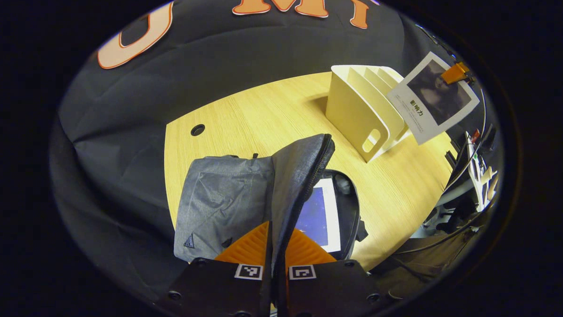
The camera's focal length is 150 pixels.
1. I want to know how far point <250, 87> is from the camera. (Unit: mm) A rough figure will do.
Approximately 547 millimetres
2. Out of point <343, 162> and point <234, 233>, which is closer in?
Point <234, 233>
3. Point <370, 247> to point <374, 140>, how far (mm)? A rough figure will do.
Approximately 333 millimetres
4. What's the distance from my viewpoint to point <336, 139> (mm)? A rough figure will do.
Approximately 412 millimetres
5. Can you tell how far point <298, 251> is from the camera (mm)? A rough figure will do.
Approximately 88 millimetres
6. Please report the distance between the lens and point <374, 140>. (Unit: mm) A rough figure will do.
Approximately 389 millimetres
